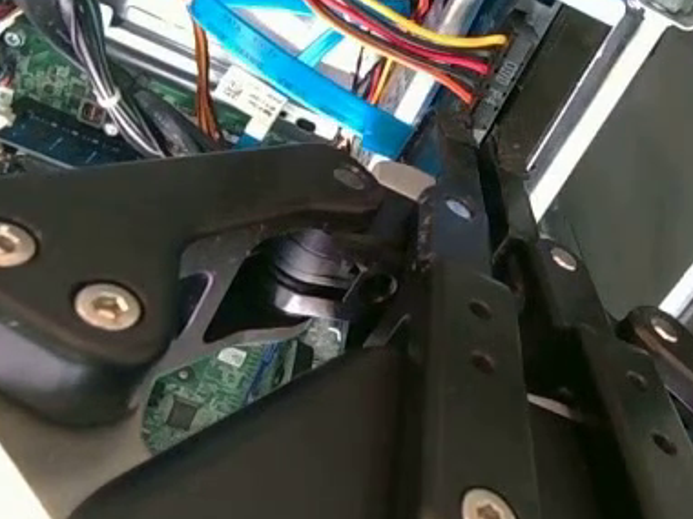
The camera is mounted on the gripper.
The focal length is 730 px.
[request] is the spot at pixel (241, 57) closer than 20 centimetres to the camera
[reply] yes
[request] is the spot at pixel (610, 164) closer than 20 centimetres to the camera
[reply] no
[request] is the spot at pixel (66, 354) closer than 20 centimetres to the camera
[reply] yes
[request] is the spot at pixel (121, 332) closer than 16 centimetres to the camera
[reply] yes
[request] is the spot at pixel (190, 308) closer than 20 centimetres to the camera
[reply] yes
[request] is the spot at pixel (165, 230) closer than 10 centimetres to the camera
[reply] yes
